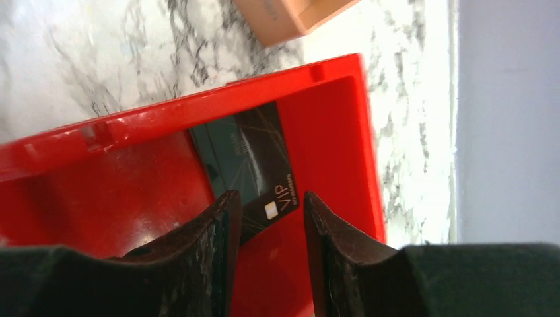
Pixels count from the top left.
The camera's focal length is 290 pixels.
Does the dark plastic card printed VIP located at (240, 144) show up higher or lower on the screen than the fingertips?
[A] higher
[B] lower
[A]
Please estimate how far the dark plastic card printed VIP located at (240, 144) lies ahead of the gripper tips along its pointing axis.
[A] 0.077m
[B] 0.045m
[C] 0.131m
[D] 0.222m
[B]
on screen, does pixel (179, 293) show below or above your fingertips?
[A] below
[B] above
[A]
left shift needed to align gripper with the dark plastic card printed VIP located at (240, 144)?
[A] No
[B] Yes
[B]
